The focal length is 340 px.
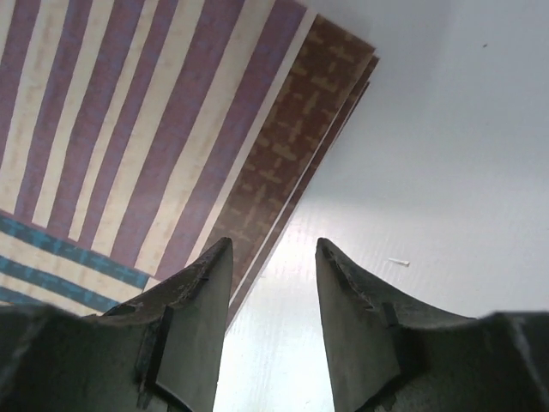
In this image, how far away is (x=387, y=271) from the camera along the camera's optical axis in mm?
189

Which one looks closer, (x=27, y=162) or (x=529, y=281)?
(x=27, y=162)

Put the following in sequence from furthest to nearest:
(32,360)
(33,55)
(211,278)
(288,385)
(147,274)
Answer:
(288,385)
(147,274)
(33,55)
(211,278)
(32,360)

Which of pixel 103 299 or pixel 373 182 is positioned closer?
pixel 373 182

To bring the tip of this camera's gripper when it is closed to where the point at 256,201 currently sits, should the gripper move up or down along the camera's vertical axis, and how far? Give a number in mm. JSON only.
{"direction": "up", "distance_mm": 19}

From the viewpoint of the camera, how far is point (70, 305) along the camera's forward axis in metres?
0.197

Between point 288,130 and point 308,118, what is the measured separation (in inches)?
0.42

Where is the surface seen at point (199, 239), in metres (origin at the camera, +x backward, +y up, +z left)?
(-0.182, -0.018, 0.042)

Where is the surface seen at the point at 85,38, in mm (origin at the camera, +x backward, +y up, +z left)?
(-148, 75, 86)

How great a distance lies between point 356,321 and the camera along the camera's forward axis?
0.264 feet

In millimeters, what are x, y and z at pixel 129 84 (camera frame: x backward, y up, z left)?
(-154, 56, 69)

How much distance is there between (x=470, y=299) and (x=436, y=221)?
58 mm

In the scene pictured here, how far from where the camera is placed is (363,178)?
170 millimetres

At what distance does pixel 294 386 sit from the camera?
0.719 ft

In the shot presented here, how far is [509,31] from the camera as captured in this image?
0.477ft

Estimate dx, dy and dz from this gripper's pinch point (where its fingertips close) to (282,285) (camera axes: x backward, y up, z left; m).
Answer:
(-0.043, -0.029, -0.005)

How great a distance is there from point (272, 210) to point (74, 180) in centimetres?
10.3

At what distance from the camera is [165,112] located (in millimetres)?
159

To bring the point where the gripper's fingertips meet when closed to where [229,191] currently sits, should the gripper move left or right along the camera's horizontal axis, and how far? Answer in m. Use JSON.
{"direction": "left", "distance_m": 0.023}

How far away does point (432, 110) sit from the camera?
0.157m

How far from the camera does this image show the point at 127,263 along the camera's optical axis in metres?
0.188

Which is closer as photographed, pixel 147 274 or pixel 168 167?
pixel 168 167

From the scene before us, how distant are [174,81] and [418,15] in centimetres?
11.2

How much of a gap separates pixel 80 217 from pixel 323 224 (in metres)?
0.130

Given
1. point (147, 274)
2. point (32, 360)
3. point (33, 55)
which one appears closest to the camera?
point (32, 360)

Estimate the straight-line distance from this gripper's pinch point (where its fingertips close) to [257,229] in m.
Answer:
0.032

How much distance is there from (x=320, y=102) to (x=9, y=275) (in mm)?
198
